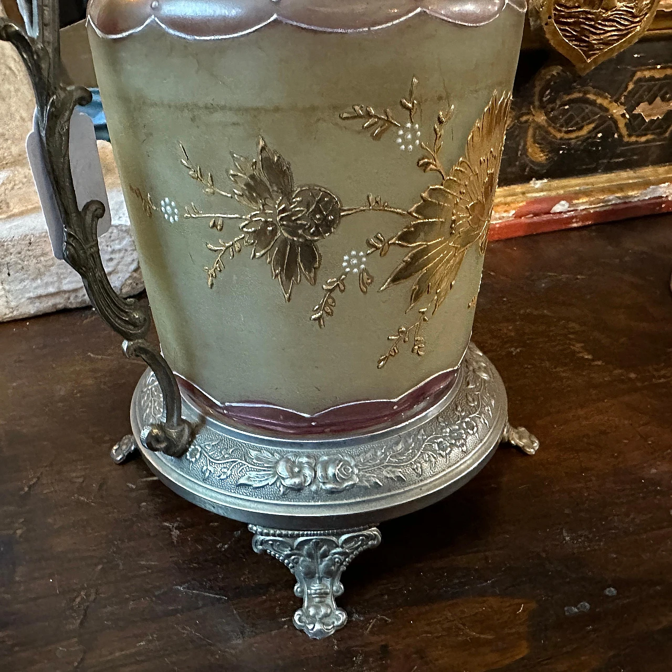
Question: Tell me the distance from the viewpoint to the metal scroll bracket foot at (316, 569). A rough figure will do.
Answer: 0.31 m.

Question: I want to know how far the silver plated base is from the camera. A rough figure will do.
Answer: 0.31 m.

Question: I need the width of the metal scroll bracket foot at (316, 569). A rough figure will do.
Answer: 0.03 m.

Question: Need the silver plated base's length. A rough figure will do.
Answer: 0.14 m.

